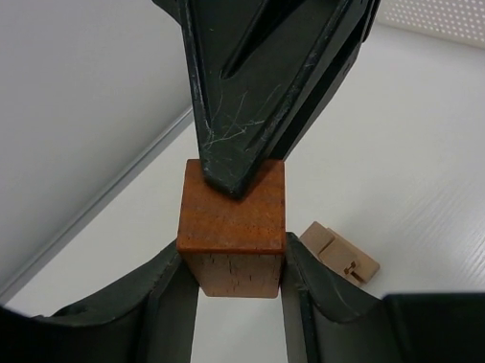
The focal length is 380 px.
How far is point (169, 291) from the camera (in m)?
0.094
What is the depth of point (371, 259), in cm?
41.6
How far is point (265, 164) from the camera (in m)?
0.113
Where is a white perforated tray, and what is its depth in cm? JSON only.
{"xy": [464, 3], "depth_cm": 48.7}
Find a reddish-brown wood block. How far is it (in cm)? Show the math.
Location: (231, 223)
Edge pixels: (178, 228), (285, 229)
Apparent size = sqrt((285 - 178)**2 + (229 - 228)**2) = 107 px
True size ~ 3.0 cm
Distance = focal length * true size / apparent size = 380 * 3.0 / 107 = 10.7 cm
